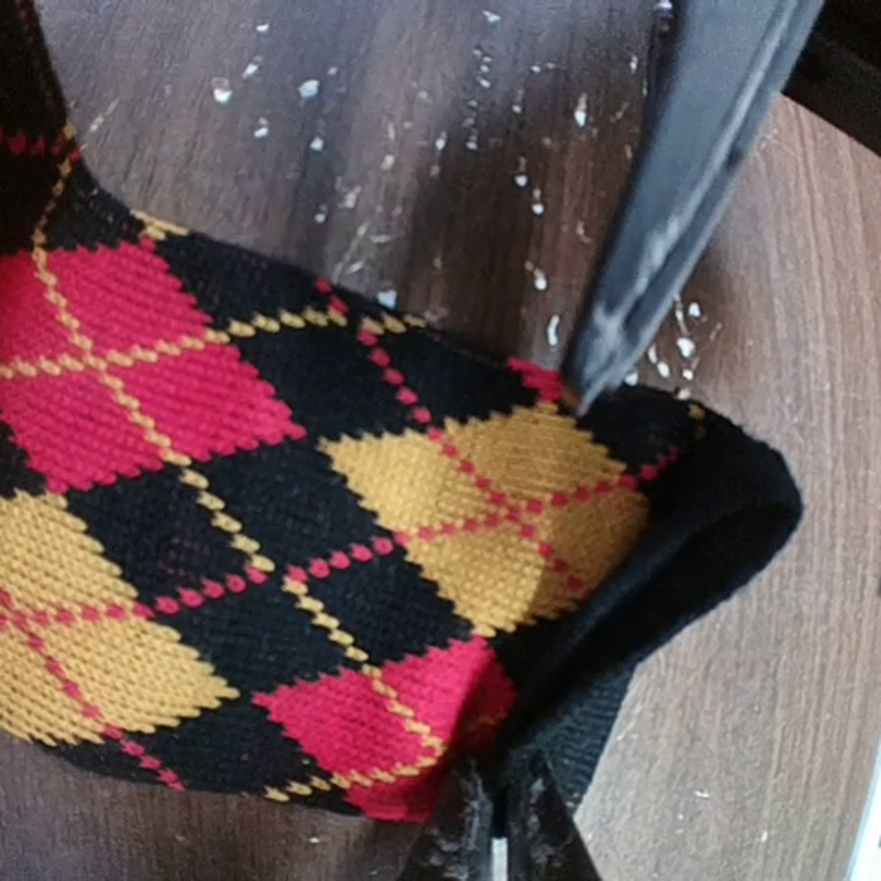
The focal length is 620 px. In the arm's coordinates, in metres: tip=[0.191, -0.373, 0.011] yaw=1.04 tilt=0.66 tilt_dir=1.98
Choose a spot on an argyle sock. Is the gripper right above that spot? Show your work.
Argyle sock: pixel (239, 533)
Where the gripper would land: (487, 768)
Error right in the picture ≈ -0.040 m
Error up in the picture ≈ 0.042 m
Picture right, in the arm's axes = (cos(yaw), sin(yaw)) = (cos(1.04), sin(1.04)) = (0.506, 0.862)
Picture up, in the arm's axes = (-sin(yaw), cos(yaw)) = (-0.862, 0.506)
Move = error right × picture right + error up × picture up = -0.040 × (0.506, 0.862) + 0.042 × (-0.862, 0.506) = (-0.056, -0.013) m
New position = tip + move = (0.191, -0.373) + (-0.056, -0.013) = (0.135, -0.386) m
Distance to move = √((-0.056)² + (-0.013)²) = 0.057 m
Lined up (within 0.02 m)? 0.057 ≥ 0.02, so no
